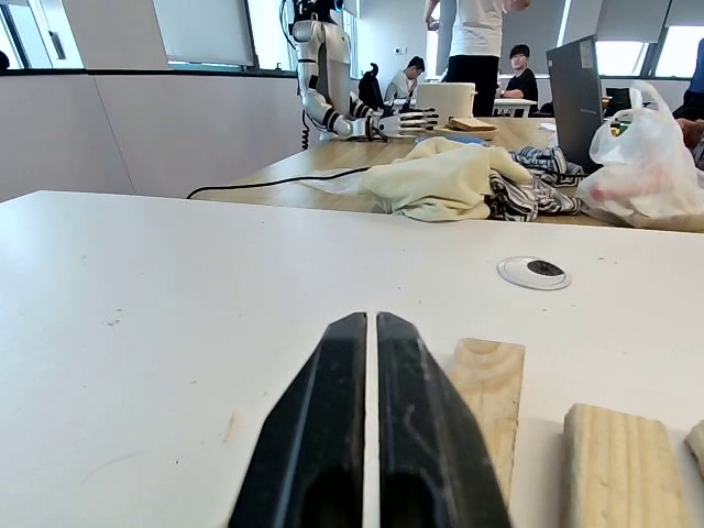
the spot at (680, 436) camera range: 15.5 centimeters.
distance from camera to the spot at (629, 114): 44.6 centimeters.
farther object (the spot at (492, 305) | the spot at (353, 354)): The spot at (492, 305).
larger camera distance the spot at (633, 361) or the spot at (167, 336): The spot at (167, 336).
